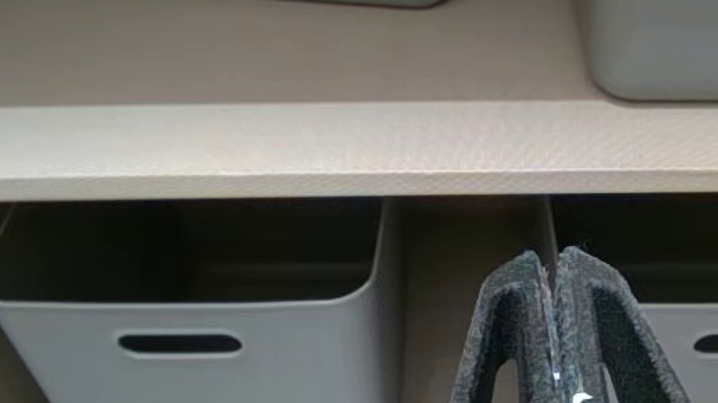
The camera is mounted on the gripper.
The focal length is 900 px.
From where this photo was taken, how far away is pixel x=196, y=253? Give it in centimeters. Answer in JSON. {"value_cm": 91.2}
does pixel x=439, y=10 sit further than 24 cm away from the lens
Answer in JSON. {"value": true}
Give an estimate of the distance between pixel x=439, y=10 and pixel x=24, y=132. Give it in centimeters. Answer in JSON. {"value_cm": 26.3}
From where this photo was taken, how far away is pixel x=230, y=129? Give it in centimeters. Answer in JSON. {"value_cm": 52.2}
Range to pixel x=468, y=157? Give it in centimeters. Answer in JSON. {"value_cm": 48.7}
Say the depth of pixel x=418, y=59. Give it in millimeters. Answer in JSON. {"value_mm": 565}
